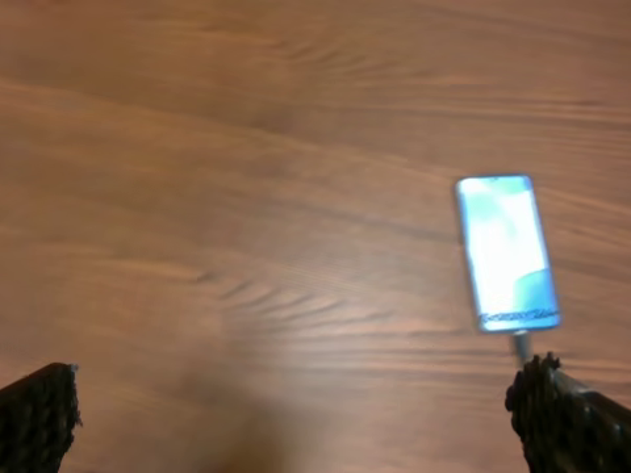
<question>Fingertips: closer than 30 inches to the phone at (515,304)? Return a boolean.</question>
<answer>true</answer>
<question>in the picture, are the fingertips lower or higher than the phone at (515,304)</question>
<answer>lower</answer>
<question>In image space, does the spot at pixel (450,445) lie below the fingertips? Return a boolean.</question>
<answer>true</answer>
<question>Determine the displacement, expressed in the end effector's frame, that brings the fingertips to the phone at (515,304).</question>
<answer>right by 8.9 inches, down by 6.6 inches, forward by 10.6 inches</answer>
